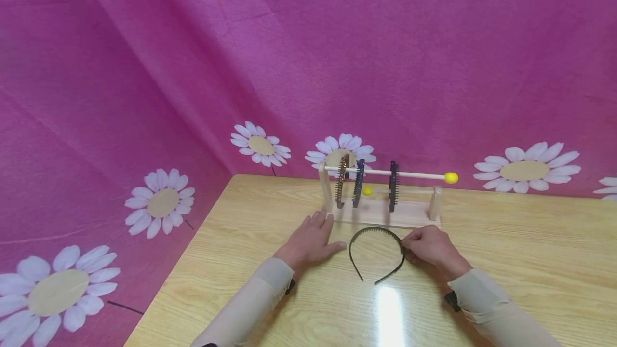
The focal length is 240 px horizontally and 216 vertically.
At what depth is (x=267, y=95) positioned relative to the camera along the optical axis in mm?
489

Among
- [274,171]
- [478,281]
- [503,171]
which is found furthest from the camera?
[274,171]

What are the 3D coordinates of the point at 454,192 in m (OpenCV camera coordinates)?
(0.380, 0.052, 0.613)

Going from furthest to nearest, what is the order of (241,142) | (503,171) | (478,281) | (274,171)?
(274,171)
(241,142)
(503,171)
(478,281)

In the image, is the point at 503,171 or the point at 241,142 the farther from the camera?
the point at 241,142

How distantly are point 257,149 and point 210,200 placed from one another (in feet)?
0.768

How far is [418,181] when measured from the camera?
627mm

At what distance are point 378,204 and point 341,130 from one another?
237 millimetres

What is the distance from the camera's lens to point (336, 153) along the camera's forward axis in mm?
623

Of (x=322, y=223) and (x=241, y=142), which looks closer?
(x=322, y=223)

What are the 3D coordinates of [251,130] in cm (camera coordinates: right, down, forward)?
(-14.0, -12.8, 64.0)

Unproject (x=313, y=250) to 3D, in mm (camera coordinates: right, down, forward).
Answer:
(19, 178, 502)

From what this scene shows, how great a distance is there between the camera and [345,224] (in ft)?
2.043

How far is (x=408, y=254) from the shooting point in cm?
52.3

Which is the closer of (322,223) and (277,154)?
(322,223)

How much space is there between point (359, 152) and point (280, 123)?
0.698ft

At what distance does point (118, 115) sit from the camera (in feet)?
1.447

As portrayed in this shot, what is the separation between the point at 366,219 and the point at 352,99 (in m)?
0.323

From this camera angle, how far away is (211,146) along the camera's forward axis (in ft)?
2.296

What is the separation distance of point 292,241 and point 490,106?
46.0cm

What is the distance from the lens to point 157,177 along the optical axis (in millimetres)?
531

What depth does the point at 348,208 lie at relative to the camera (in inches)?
25.29

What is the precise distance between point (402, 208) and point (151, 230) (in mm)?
592
